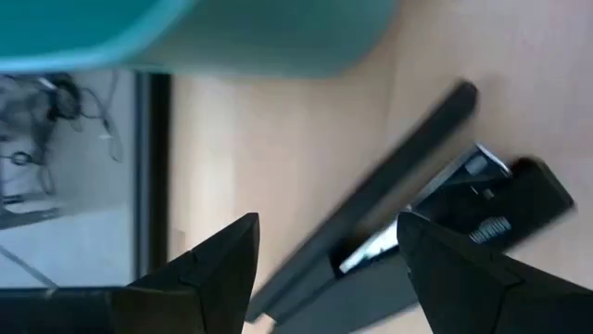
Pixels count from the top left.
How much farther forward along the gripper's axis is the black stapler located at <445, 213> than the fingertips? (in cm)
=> 0.8 cm
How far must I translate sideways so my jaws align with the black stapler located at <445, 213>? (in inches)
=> right 1.9 in
